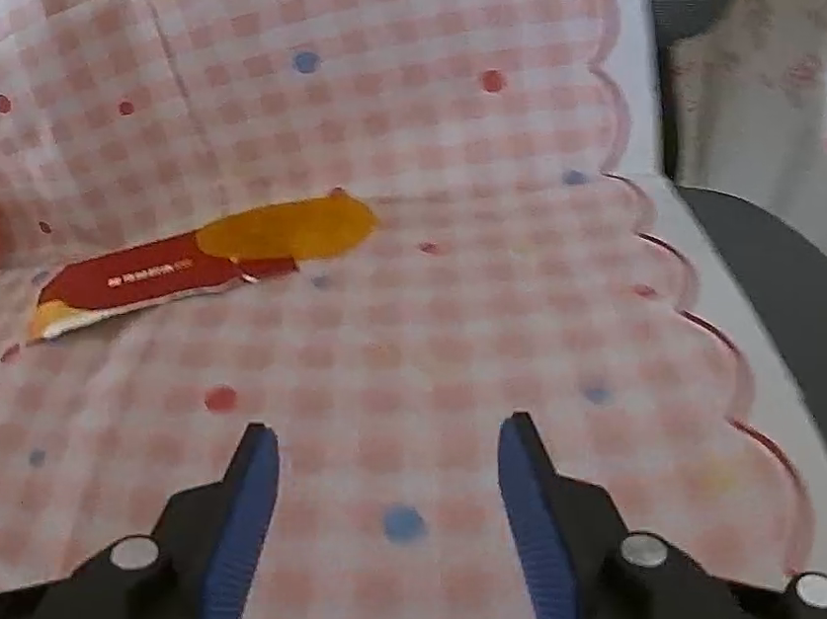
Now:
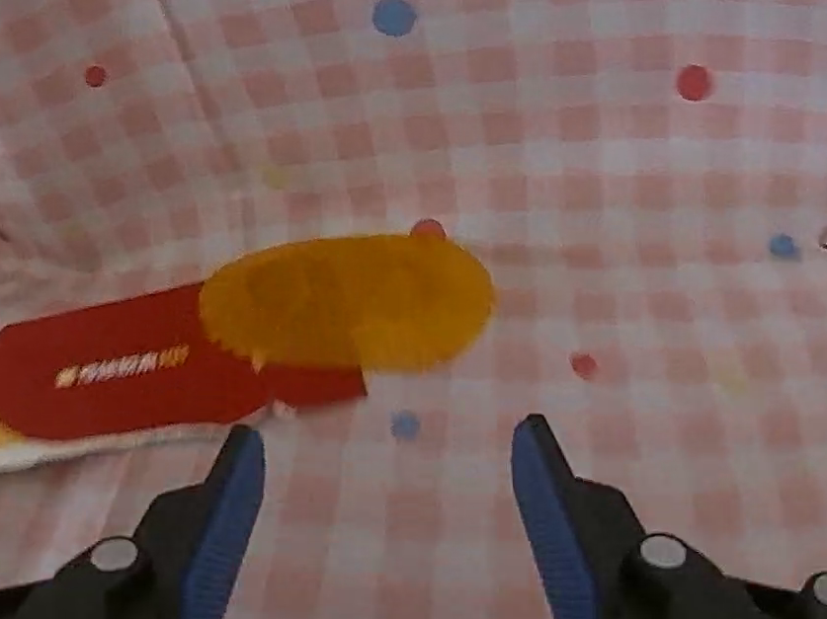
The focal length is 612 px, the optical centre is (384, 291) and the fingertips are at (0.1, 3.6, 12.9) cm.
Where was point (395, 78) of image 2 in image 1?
[309, 98]
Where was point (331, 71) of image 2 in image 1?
[270, 97]
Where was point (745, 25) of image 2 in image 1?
[520, 39]
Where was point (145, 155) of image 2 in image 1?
[157, 159]
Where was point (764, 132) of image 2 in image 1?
[546, 105]
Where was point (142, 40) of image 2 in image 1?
[157, 84]
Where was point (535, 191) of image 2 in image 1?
[400, 161]
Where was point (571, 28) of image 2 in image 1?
[410, 57]
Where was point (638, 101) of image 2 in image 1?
[459, 96]
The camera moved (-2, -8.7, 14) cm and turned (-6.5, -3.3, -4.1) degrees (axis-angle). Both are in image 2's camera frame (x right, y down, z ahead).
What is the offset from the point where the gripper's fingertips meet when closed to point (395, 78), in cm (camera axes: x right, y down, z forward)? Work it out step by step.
Same point in image 1: (309, 98)
Lens distortion: too large to triangulate
Depth by eye ≈ 22.2 cm
Right of the camera ≈ 0.4 cm
Down from the camera ≈ -8.1 cm
From the fingertips = (right, down, depth) − fingertips = (0.4, -8.1, 22.2) − (0.1, 3.6, 12.9) = (0.3, -11.7, 9.3) cm
If I closed now, would that point be between the fingertips? no
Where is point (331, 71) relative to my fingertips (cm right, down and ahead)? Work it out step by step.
Same point in image 1: (270, 97)
Lens distortion: too large to triangulate
Depth by eye ≈ 22.3 cm
Right of the camera ≈ -2.0 cm
Down from the camera ≈ -8.4 cm
From the fingertips = (right, down, depth) − fingertips = (-2.0, -8.4, 22.3) − (0.1, 3.6, 12.9) = (-2.1, -12.0, 9.4) cm
If I closed now, would that point be between the fingertips? no
